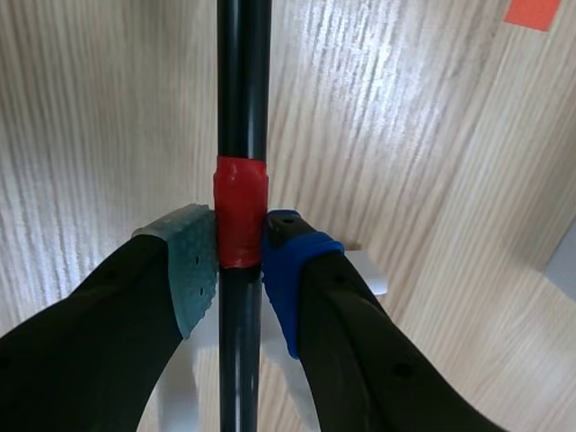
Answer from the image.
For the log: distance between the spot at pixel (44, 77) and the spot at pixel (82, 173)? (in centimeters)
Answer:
About 3.1 centimeters.
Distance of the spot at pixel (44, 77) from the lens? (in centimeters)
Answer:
It's 12.1 centimeters away.
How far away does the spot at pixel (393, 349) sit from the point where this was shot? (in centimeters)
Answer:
6.7 centimeters from the camera.
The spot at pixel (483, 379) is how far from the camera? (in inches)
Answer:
The depth is 11.1 inches.
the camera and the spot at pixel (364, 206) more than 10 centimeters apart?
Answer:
yes
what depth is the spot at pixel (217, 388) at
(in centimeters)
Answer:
It's about 21.5 centimeters away.
